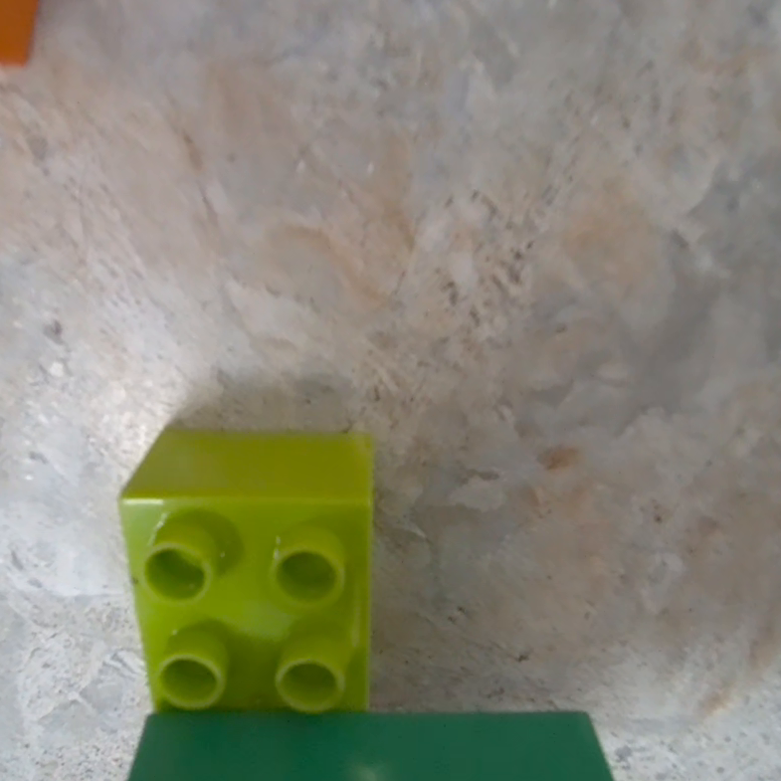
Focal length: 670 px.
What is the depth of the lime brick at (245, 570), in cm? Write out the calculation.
Physical size ≈ 2.9 cm
Edge pixels: (129, 568), (370, 573)
Size in pixels = √((370 - 129)² + (573 - 568)²) = 241 px
Depth = focal length × physical size / size in pixels = 670 × 2.9 / 241 = 8.1 cm
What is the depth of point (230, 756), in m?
0.085
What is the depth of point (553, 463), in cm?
10.2
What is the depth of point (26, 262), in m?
0.092
